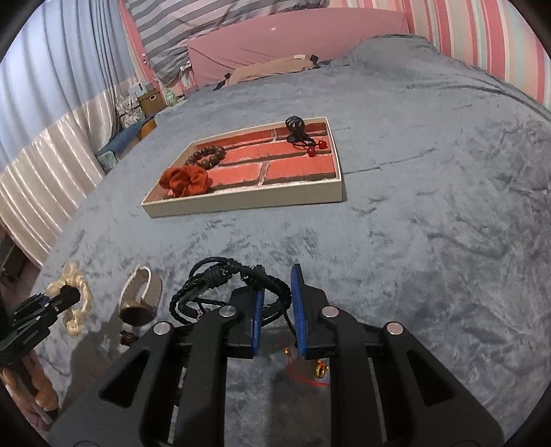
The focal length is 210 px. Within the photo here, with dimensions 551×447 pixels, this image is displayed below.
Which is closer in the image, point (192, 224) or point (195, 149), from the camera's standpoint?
point (192, 224)

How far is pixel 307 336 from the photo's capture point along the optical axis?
65 mm

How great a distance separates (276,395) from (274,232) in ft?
0.589

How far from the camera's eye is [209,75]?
154.8 cm

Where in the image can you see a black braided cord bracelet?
(219, 281)

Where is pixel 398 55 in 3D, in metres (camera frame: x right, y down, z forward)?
(0.648, -0.862, 0.726)

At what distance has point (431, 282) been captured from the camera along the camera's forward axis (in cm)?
16.2

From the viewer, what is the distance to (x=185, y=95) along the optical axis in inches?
67.85

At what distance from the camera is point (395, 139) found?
13.77 inches

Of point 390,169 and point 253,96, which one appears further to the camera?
point 253,96

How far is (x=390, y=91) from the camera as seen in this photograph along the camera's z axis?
1.884 ft

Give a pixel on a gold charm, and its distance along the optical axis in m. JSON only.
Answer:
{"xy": [320, 370], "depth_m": 0.141}

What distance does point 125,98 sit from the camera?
147.5 centimetres

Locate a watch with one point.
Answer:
[137, 300]

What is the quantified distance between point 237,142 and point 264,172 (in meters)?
0.166

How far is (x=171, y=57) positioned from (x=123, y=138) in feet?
2.975

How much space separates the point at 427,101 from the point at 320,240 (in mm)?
556

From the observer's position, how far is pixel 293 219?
26.3 centimetres

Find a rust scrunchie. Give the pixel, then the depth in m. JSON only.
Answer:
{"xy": [186, 180], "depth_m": 0.333}

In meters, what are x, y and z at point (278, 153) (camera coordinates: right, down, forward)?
(0.005, -0.124, 0.394)
